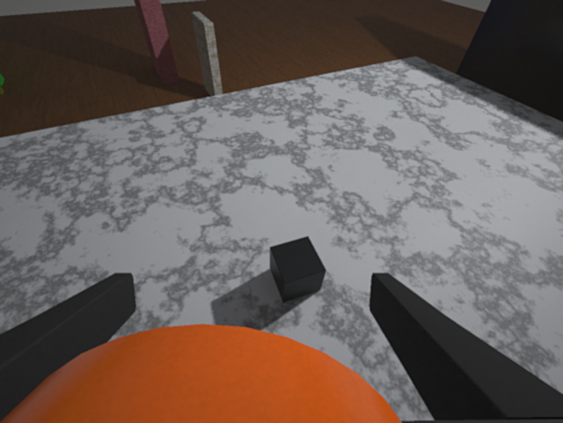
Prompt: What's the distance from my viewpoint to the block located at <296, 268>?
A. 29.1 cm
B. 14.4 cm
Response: B. 14.4 cm

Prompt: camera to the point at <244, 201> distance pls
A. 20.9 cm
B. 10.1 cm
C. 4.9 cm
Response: A. 20.9 cm

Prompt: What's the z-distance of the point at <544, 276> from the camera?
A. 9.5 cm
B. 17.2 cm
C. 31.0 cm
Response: B. 17.2 cm

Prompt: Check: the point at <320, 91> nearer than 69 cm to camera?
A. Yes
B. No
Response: A. Yes

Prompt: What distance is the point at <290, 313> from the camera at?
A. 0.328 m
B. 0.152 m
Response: B. 0.152 m

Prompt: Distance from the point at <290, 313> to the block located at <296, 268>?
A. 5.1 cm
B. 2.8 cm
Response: B. 2.8 cm

